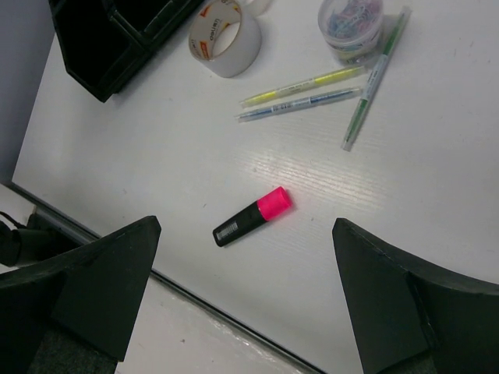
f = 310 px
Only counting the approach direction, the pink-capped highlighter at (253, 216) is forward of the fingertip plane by 0.11 metres.
